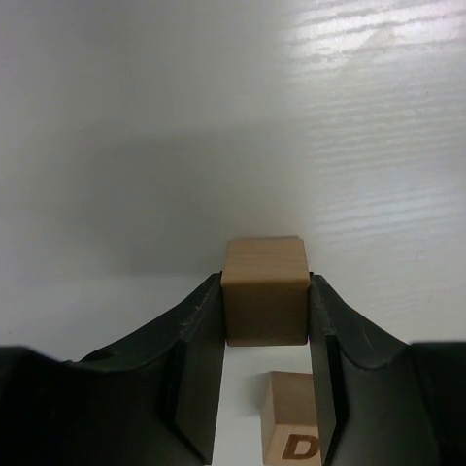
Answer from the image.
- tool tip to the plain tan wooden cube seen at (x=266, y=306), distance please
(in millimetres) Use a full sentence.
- Right now, the plain tan wooden cube seen at (x=266, y=306) is 23 millimetres from the gripper tips.
